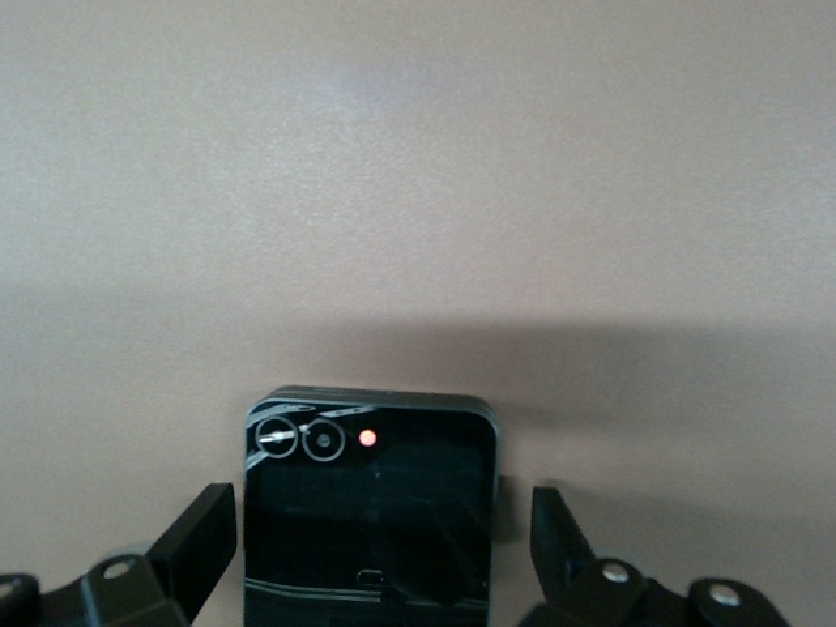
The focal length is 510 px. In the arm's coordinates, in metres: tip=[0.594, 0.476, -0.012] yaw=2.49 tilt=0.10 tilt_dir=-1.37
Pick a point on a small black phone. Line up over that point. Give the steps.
Small black phone: at (370, 486)
Going straight down, the gripper lands at: (388, 499)
Error right in the picture ≈ -0.001 m
Error up in the picture ≈ 0.014 m
Picture right, in the arm's axes = (cos(yaw), sin(yaw)) = (cos(2.49), sin(2.49)) = (-0.795, 0.606)
Picture up, in the arm's axes = (-sin(yaw), cos(yaw)) = (-0.606, -0.795)
Move = error right × picture right + error up × picture up = -0.001 × (-0.795, 0.606) + 0.014 × (-0.606, -0.795) = (-0.008, -0.012) m
Goal = tip + move = (0.594, 0.476) + (-0.008, -0.012) = (0.586, 0.464) m
Distance to move = √((-0.008)² + (-0.012)²) = 0.014 m
Already lined up (within 0.02 m)? 0.014 < 0.02, so yes
